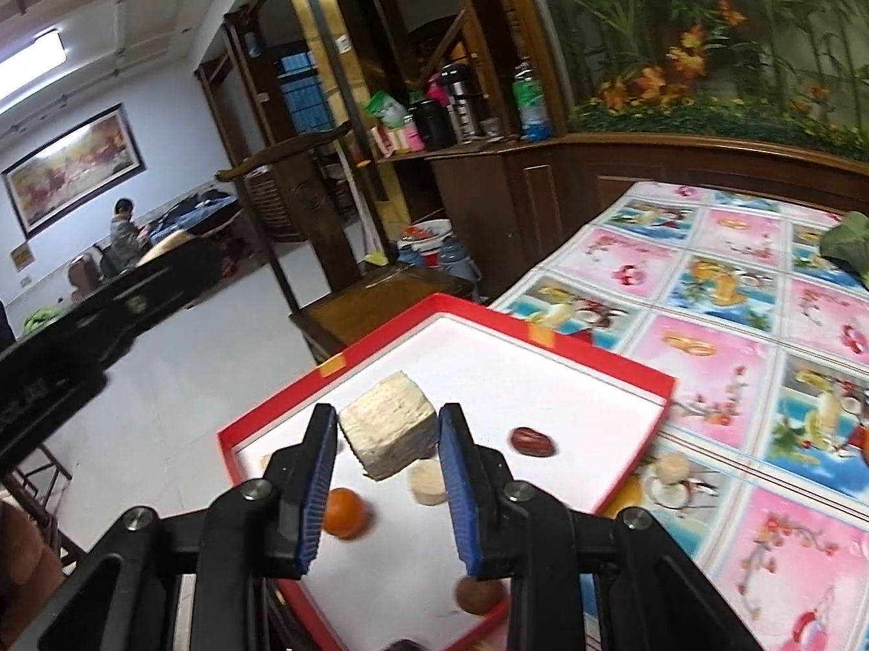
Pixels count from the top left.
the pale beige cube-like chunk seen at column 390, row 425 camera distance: 11.1 centimeters
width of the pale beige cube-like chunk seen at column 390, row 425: 2.6 centimeters
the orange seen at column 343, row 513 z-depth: 21.9 centimeters
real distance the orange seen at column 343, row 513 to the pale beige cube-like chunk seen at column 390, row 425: 14.2 centimeters
